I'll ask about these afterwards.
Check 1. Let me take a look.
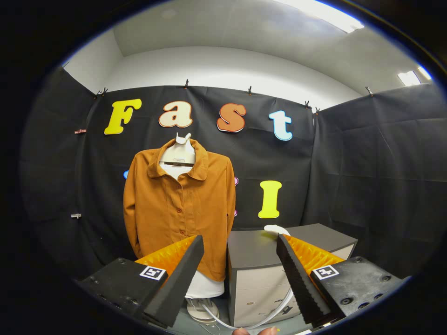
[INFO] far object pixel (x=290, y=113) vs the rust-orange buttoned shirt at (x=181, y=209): pixel (x=290, y=113)
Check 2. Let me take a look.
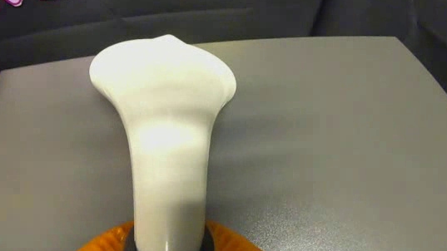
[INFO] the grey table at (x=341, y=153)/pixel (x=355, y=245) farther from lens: the grey table at (x=341, y=153)
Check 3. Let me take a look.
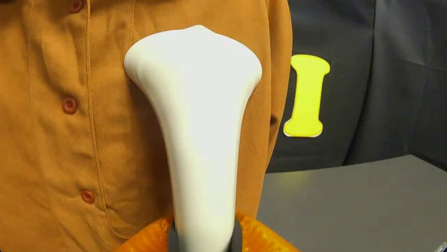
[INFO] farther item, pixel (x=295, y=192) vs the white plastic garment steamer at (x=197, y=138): pixel (x=295, y=192)
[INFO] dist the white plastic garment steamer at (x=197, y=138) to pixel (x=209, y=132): 7 mm
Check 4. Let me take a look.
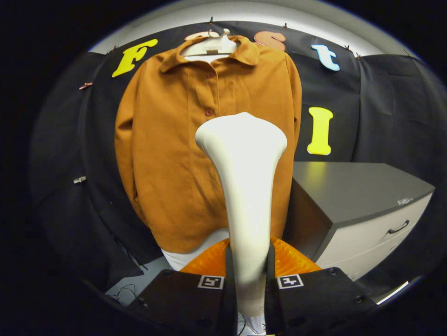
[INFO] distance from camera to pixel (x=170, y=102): 276 mm
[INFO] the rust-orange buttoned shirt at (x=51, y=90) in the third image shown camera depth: 145 mm
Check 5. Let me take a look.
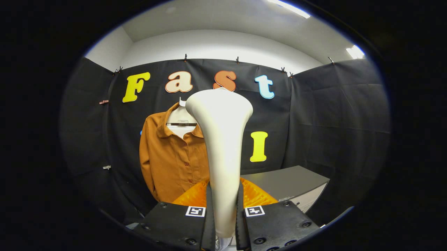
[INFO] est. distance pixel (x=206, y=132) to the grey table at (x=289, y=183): 562 mm
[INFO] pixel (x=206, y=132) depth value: 118 mm
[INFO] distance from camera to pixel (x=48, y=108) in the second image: 212 mm
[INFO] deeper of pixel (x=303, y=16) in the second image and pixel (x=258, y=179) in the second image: pixel (x=303, y=16) in the second image
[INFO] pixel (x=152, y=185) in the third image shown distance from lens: 186 mm
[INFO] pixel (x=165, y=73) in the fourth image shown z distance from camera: 257 mm
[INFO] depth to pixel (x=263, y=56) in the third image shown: 192 mm
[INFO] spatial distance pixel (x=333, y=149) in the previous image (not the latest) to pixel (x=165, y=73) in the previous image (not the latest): 925 mm
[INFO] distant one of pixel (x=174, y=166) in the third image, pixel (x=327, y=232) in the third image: pixel (x=327, y=232) in the third image
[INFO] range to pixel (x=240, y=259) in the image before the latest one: 101 mm
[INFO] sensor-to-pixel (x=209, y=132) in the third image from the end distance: 114 mm
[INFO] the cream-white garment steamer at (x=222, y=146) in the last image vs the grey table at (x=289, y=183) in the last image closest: the cream-white garment steamer
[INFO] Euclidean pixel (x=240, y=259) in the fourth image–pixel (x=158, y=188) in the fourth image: 259 mm
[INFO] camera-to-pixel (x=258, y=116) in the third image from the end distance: 196 mm
